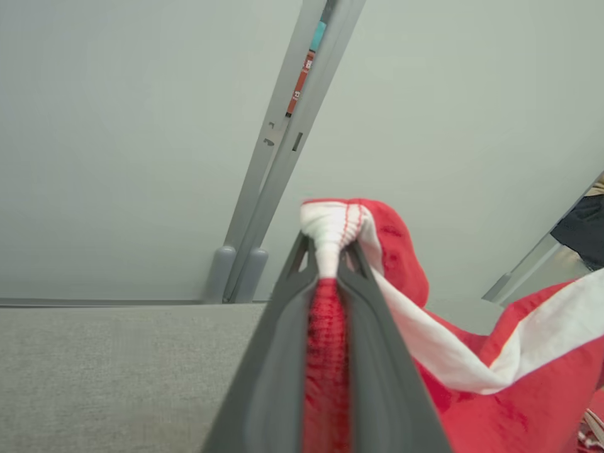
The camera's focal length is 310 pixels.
**Question:** Which object lies further away from the lens, the partition post seen at column 267, row 191 or the orange sticker seen at column 300, row 82?
**Answer:** partition post

**Question:** Depth estimate for the surface at column 324, row 40, please. Use centimeters.
**Answer:** 43.8

**Question:** Depth-wise, which is further back, the surface at column 260, row 296 or the surface at column 266, row 153?
**Answer:** surface at column 260, row 296

**Question:** Judging from the image, how far is the surface at column 260, row 296 from the orange sticker seen at column 300, row 82, in centimeters?
**Answer:** 48.0

**Question:** Estimate depth: the surface at column 379, row 21. Use centimeters.
**Answer:** 44.3

**Question:** Judging from the image, how far is the surface at column 11, row 144 from the partition post seen at column 267, row 191, in centimeters?
**Answer:** 36.5

**Question:** Any idea how far the surface at column 379, row 21 is from the surface at column 226, row 19, in centimeters?
**Answer:** 22.7

**Question:** does the surface at column 11, row 144 sit further than 75 cm away from the lens
(Y/N)
**Answer:** N

